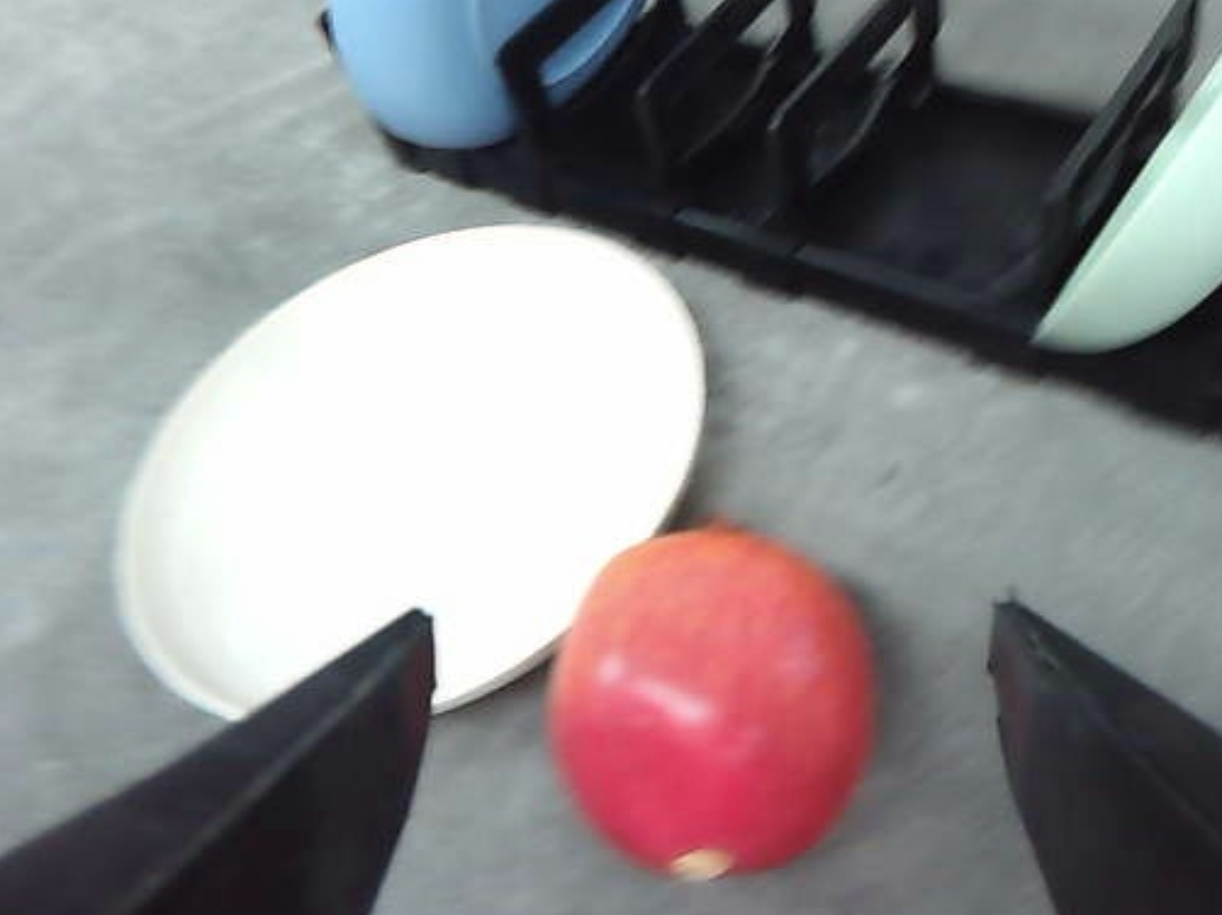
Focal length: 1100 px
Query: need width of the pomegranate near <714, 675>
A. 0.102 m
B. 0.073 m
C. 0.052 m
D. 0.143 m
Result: B.
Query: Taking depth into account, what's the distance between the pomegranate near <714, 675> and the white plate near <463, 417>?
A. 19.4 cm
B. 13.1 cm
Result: A.
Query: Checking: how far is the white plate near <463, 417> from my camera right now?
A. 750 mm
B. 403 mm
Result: B.
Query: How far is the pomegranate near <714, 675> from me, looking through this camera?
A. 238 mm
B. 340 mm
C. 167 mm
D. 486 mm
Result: A.
